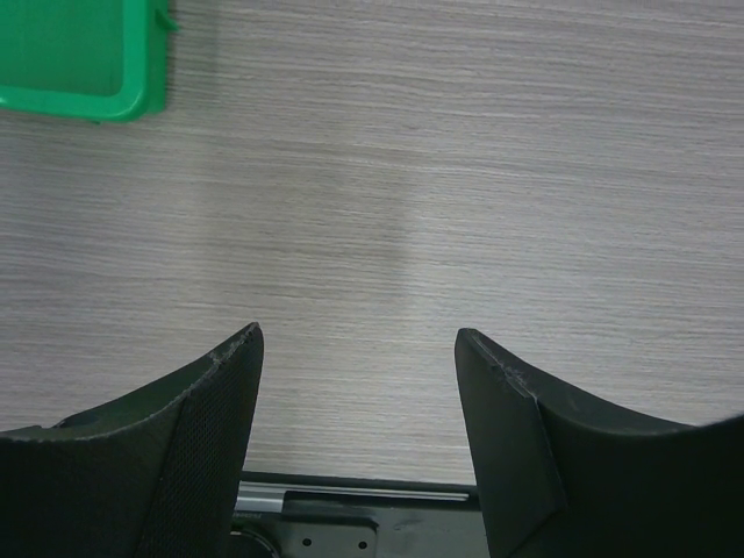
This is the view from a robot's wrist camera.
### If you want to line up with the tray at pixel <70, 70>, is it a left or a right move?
Left!

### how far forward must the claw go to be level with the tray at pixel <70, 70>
The tray at pixel <70, 70> is 20.1 cm ahead.

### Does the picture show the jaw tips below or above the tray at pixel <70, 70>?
The jaw tips appear below the tray at pixel <70, 70> in the picture.

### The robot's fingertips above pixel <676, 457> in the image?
Yes.

